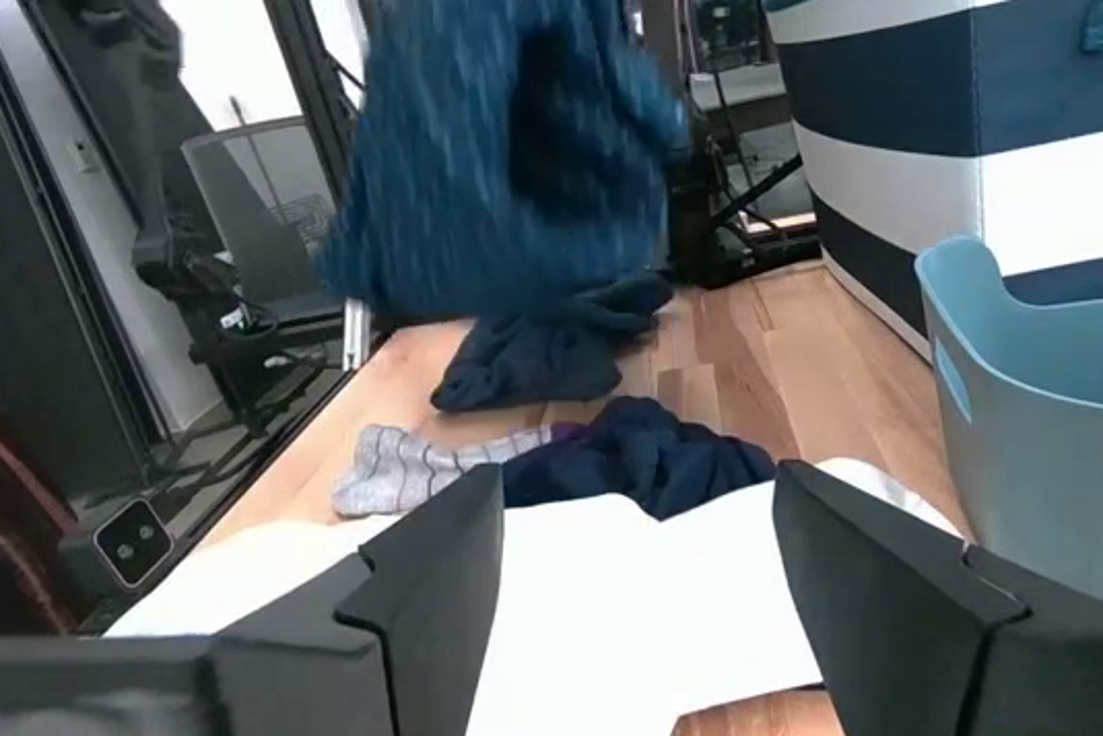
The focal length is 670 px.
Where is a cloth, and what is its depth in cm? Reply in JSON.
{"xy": [535, 357], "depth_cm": 56.1}
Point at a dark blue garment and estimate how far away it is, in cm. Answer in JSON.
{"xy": [648, 456], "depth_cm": 32.9}
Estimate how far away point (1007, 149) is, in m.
0.31
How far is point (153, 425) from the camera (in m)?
2.67
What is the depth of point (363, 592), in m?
0.06
